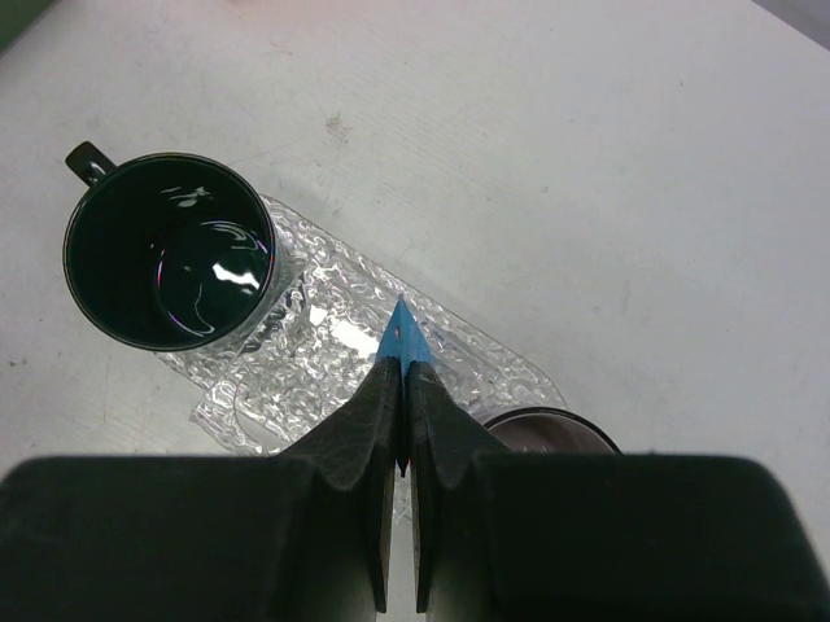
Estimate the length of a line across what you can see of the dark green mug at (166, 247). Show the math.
Actual size: about 8.8 cm
Endpoints: (65, 245), (276, 251)
Apparent size = sqrt((276 - 65)^2 + (251 - 245)^2) = 211 px
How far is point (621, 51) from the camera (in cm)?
35.6
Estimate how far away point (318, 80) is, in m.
0.330
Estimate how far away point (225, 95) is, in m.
0.323
